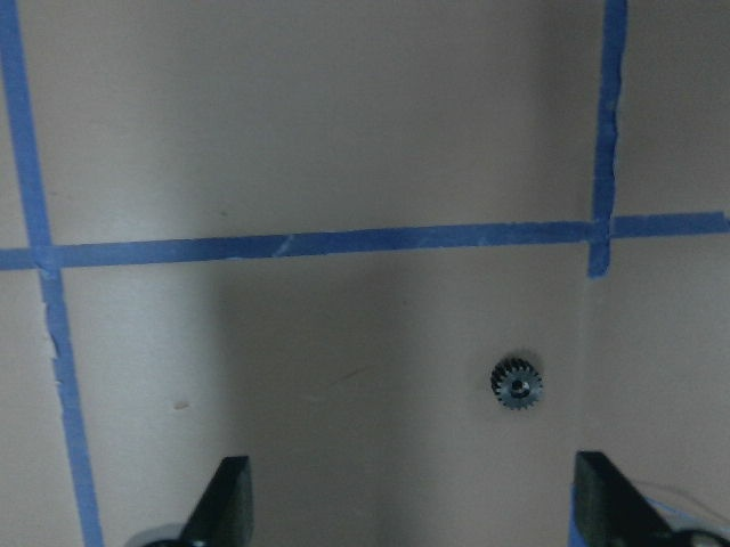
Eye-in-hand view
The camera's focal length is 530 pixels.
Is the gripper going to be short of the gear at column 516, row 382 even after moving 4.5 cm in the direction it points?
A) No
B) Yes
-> B)
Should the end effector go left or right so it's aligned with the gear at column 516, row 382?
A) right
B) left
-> A)
